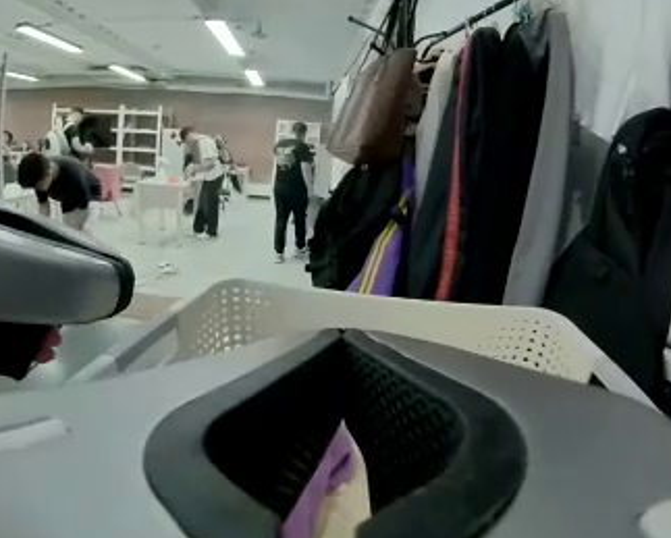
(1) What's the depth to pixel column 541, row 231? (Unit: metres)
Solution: 0.479 metres
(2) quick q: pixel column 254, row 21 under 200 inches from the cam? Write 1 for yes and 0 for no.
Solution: 1
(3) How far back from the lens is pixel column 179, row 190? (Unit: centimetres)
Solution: 368.5 centimetres
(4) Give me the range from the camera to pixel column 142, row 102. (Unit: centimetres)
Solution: 400.4 centimetres
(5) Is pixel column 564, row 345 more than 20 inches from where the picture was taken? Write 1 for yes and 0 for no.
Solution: 0
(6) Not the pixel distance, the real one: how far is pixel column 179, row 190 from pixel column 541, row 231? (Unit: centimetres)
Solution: 405.6 centimetres
